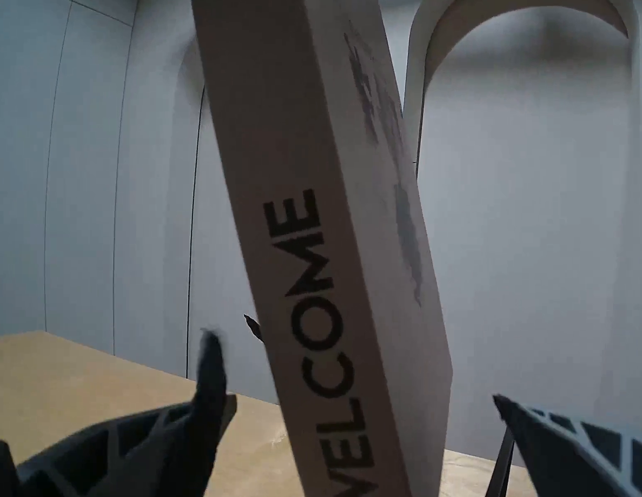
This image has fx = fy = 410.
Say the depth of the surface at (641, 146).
Maybe 109.0 cm.

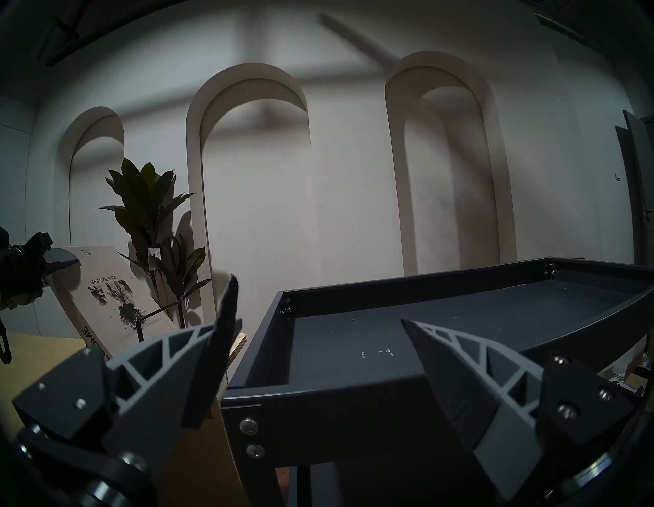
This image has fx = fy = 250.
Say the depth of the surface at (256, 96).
Maybe 168.3 cm.

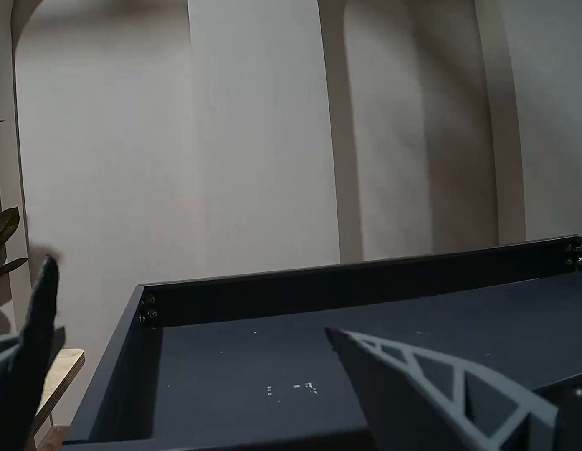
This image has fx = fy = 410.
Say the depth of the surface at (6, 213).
Maybe 128.3 cm.

